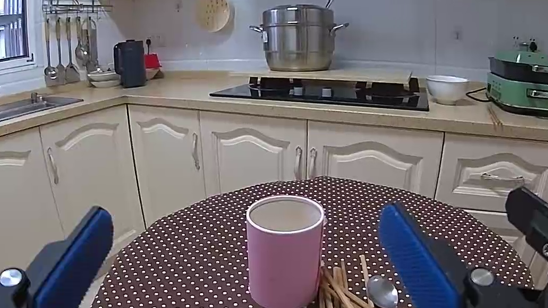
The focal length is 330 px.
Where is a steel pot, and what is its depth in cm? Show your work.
Location: (299, 35)
Endpoints: (265, 56), (333, 20)
Size in the image = sqrt((333 - 265)**2 + (56 - 20)**2) = 77 px
True size ~ 29.7 cm
Distance from the camera = focal length * true size / size in the image = 330 * 29.7 / 77 = 127.3 cm
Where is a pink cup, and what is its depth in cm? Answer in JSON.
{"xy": [284, 224], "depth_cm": 36.2}
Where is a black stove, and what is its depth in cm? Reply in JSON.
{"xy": [378, 94], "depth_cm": 106.6}
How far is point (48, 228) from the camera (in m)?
1.008
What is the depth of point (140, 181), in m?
1.455
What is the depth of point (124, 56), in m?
1.513
